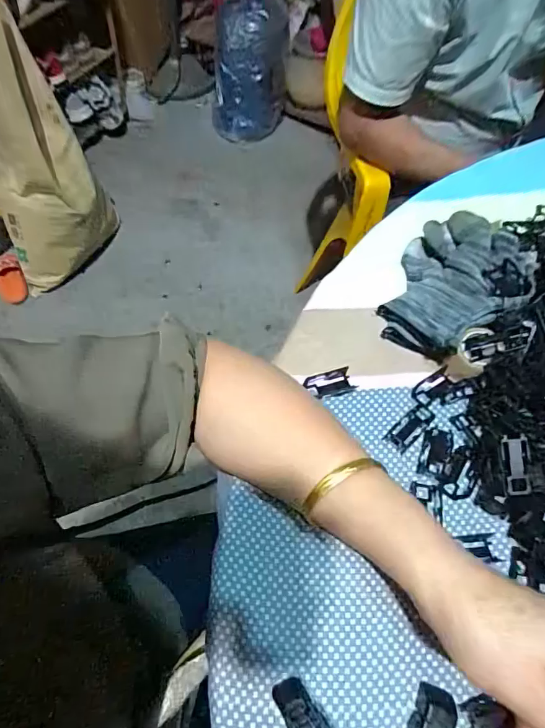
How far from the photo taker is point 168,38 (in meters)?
2.413

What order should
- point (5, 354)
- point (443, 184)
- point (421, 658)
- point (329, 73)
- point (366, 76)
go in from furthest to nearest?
point (329, 73), point (366, 76), point (443, 184), point (421, 658), point (5, 354)

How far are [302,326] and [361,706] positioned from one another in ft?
0.940

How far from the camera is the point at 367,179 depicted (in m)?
0.932

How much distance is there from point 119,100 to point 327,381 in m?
2.247

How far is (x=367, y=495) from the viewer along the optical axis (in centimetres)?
23.2

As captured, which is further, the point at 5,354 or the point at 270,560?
the point at 270,560

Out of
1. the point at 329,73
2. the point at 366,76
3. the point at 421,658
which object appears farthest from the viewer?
the point at 329,73

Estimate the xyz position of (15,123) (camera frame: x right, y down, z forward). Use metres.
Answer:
(-0.699, -0.613, 1.209)

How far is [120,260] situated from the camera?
191.4cm

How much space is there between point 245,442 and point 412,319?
190mm

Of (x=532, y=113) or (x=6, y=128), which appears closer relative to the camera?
(x=532, y=113)

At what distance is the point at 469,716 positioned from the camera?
222mm

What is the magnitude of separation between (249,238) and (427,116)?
1068mm

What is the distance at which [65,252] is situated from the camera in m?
1.457

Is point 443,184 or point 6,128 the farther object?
point 6,128

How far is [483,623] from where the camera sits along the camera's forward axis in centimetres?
18.4

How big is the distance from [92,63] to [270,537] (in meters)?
2.331

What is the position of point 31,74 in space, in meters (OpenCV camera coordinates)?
(-0.665, -0.750, 1.254)

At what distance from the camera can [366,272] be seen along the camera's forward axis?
1.520ft

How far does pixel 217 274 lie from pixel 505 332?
1.677 m

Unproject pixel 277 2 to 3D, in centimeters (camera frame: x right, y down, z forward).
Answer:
(-1.5, -164.5, 240.9)

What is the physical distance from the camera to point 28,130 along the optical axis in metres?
1.220
